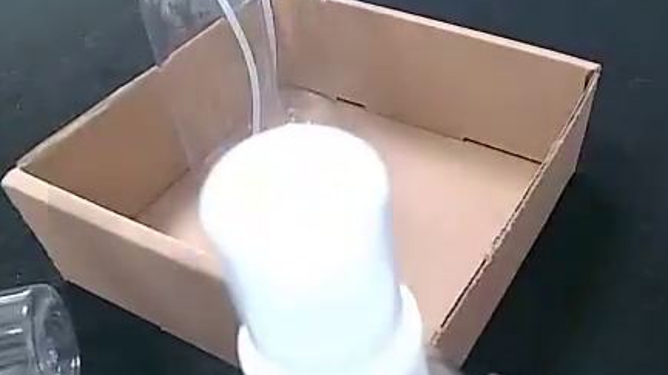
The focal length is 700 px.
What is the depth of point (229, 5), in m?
0.245
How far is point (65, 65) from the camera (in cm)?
37.7
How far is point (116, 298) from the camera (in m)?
0.255
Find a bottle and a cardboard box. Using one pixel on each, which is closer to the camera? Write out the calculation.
Bottle: pixel (199, 0), depth ~ 23.8 cm
Cardboard box: pixel (474, 116), depth ~ 30.2 cm
Comparison: 23.8 < 30.2
Closer: bottle
